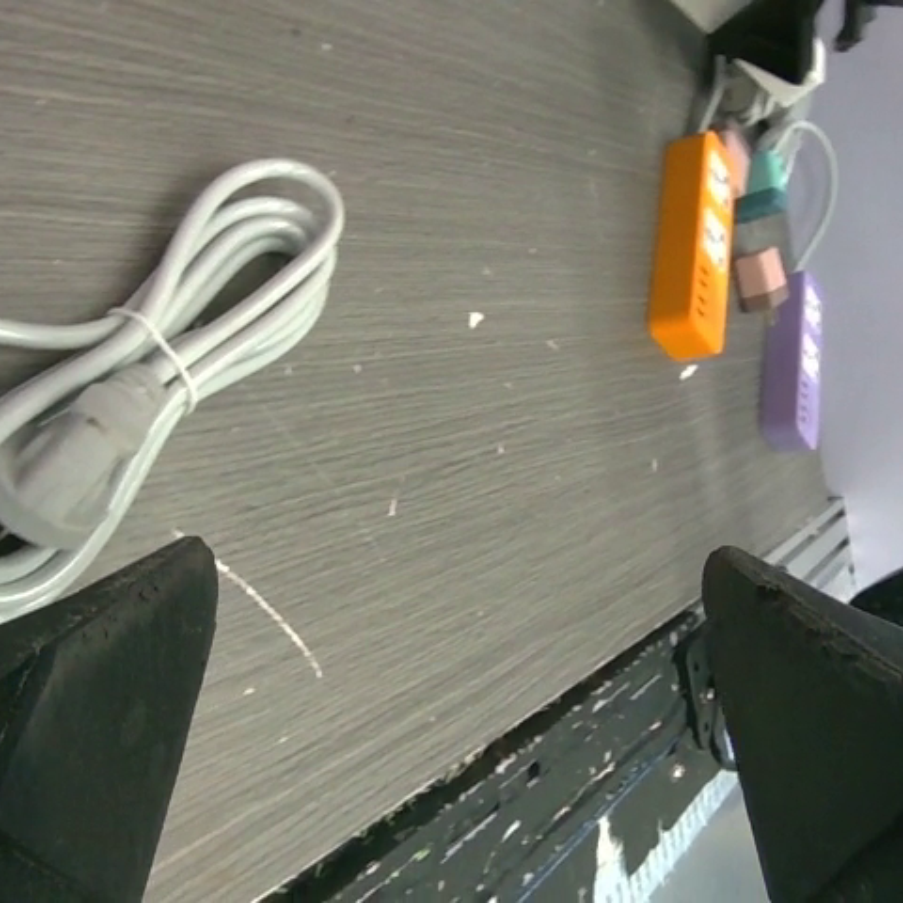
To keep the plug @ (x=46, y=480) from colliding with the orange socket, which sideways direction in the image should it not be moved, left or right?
right
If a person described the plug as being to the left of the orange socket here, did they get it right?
yes
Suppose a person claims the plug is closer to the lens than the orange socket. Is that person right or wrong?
right
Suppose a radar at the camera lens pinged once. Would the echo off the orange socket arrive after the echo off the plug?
yes
